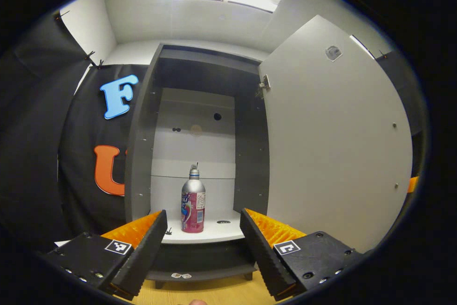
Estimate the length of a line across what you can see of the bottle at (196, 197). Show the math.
Real size ≈ 5.6 cm
Edge pixels: (181, 197), (205, 198)
Size in pixels = sqrt((205 - 181)^2 + (198 - 197)^2) = 24 px
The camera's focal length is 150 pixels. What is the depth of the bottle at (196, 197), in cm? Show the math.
Depth = focal length * real size / size in pixels = 150 * 5.6 / 24 = 35.0 cm
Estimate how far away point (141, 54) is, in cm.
127.8
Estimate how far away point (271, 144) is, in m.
0.375
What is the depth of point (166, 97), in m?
0.591
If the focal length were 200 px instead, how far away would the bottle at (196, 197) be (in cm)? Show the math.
Depth = focal length * real size / size in pixels = 200 * 5.6 / 24 = 46.7 cm
